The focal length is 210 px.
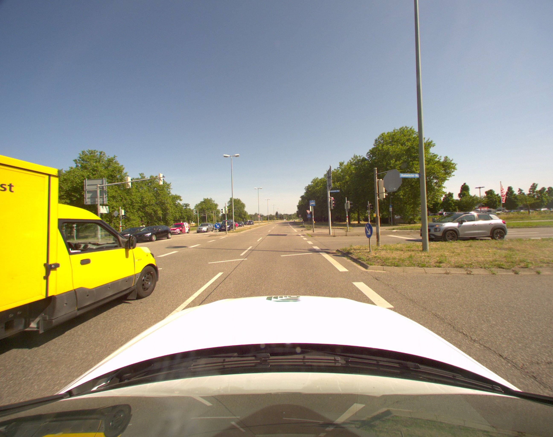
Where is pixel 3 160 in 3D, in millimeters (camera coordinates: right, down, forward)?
(-2648, -536, 1981)

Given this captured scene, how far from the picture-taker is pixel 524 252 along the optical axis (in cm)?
705

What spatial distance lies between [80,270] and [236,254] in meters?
6.51

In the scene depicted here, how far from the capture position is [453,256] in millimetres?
6702

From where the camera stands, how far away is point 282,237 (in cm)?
1748

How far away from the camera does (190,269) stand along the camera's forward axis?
6700mm

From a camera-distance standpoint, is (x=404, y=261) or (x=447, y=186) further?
(x=447, y=186)

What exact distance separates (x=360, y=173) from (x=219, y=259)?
31.1 m

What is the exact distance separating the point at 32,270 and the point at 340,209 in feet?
163

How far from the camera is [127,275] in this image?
3722mm

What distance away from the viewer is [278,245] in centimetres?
1236

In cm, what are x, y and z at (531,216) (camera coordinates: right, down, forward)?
(3975, -14, 3277)

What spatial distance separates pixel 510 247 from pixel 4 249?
13122mm

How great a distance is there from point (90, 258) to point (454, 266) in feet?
26.2

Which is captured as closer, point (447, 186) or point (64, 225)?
point (64, 225)

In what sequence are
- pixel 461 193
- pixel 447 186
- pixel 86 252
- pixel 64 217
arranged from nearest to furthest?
pixel 64 217 → pixel 86 252 → pixel 447 186 → pixel 461 193

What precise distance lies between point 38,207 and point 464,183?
261 ft

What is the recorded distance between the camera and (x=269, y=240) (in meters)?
15.2

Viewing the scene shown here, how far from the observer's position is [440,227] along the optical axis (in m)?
11.5

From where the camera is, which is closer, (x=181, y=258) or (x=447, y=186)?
(x=181, y=258)

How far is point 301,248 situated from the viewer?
34.9 feet

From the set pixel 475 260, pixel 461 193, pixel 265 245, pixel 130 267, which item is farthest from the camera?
pixel 461 193

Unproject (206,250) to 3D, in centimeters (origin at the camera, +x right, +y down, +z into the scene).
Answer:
(-384, 170, 1070)
